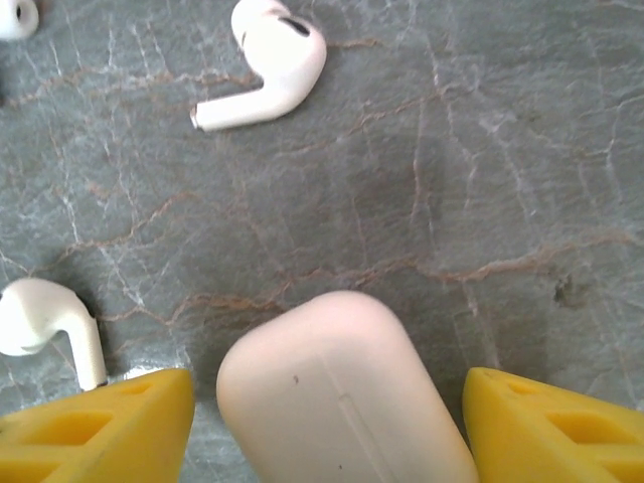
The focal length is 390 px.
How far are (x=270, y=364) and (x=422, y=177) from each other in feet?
0.17

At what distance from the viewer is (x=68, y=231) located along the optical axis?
0.10 metres

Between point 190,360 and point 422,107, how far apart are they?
8.4 cm

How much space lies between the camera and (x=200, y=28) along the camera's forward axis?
0.296 feet

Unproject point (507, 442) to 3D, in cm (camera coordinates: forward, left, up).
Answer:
(7.2, -3.4, -3.8)

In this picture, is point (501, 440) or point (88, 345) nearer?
point (501, 440)

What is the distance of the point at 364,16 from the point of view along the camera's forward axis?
0.09m

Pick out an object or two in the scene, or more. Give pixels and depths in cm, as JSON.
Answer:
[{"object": "grey marbled table", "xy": [504, 151], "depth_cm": 8.5}, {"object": "pale charging case", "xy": [342, 392], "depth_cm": 7.6}]

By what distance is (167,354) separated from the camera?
10.2cm

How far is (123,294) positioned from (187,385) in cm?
3.0

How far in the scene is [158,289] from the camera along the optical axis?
0.328ft

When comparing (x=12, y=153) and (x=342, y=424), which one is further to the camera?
(x=12, y=153)

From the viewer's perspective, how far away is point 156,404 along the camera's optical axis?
0.249 feet

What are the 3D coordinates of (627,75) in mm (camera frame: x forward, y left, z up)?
(80, -62, 33)

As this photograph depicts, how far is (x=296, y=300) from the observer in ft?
0.31

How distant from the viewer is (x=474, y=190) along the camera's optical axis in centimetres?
8.7

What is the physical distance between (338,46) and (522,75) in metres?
0.04
